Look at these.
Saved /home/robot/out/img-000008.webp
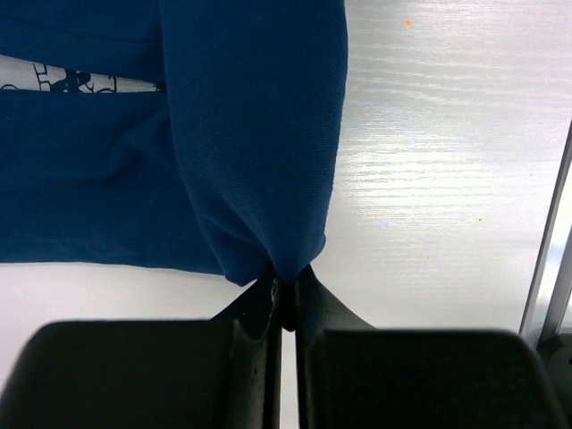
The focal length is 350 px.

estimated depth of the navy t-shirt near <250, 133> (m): 0.12
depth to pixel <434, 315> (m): 0.21
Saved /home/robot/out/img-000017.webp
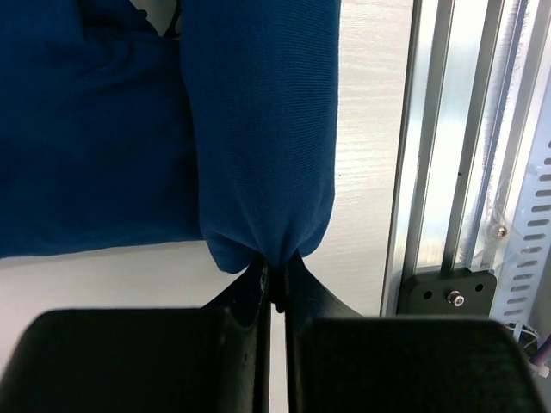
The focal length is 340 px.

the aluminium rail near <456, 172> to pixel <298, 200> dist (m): 0.14
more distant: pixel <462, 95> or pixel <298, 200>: pixel <462, 95>
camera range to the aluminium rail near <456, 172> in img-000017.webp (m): 0.21
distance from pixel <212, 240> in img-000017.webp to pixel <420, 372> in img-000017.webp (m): 0.14
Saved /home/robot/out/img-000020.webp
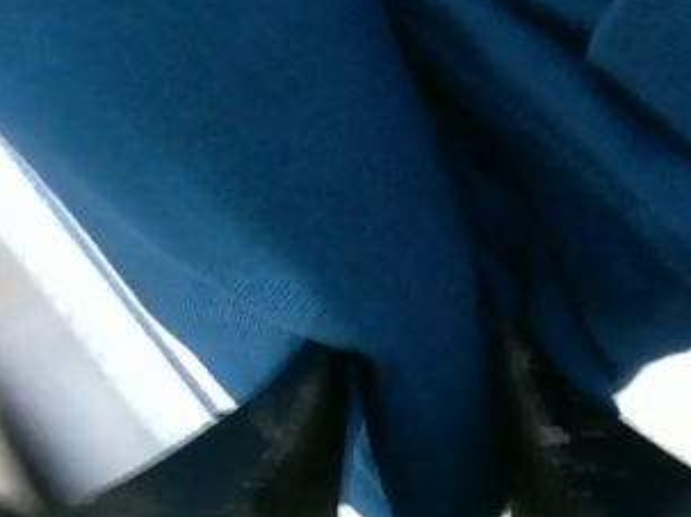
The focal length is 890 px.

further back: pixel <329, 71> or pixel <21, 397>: pixel <21, 397>
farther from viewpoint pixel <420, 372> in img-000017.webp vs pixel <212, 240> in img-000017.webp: pixel <212, 240> in img-000017.webp
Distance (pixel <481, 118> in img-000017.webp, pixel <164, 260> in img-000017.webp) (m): 0.21
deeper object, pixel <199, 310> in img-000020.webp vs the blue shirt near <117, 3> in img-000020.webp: pixel <199, 310> in img-000020.webp
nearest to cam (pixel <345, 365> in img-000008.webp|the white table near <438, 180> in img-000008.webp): pixel <345, 365> in img-000008.webp
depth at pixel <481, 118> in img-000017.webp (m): 0.20
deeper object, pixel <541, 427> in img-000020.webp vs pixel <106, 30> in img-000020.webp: pixel <106, 30> in img-000020.webp
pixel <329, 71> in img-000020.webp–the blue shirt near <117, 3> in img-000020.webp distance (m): 0.03
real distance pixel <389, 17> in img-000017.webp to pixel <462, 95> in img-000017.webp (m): 0.06
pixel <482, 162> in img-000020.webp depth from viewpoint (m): 0.15
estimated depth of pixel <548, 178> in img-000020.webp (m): 0.14
